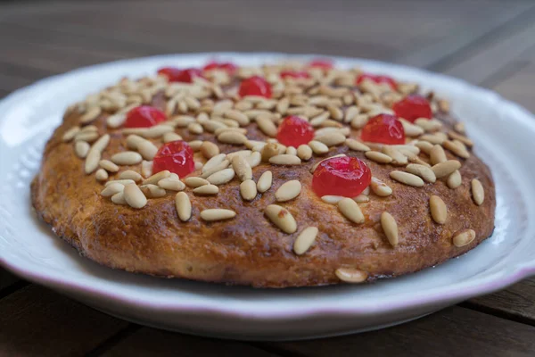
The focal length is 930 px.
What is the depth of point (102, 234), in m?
0.360
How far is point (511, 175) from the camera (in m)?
0.453
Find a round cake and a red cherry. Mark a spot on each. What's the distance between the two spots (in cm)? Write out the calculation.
Round cake: at (267, 178), depth ≈ 36.8 cm
Red cherry: at (341, 177), depth ≈ 36.5 cm
Gap across the image ≈ 2.9 cm
Depth gap = 36.8 - 36.5 = 0.3 cm
Total distance = sqrt(gap across the image^2 + depth gap^2) = sqrt(2.9^2 + 0.3^2) = 2.9 cm
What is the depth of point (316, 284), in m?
0.344
